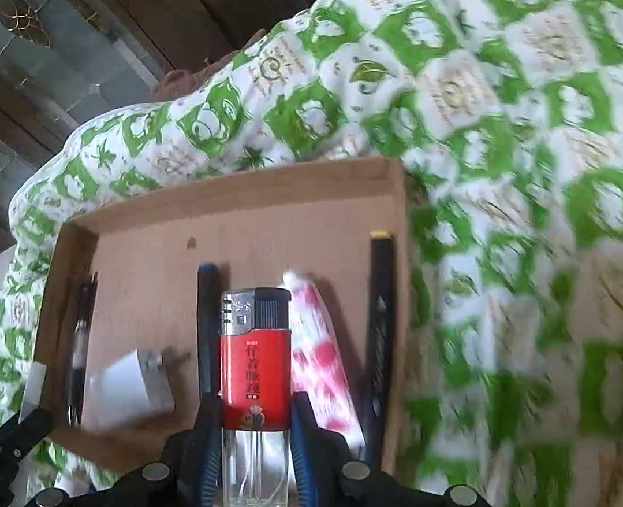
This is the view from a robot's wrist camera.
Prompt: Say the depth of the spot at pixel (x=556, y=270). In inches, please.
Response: Around 5.7 inches

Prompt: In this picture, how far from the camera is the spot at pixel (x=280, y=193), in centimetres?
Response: Around 25.1 centimetres

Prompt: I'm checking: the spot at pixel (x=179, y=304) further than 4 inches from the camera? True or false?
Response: True

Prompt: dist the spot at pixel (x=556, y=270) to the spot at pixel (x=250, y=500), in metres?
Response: Around 0.168 metres

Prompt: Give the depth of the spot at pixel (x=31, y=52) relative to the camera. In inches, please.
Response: Around 29.2 inches

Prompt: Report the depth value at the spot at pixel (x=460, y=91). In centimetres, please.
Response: Around 17.5 centimetres

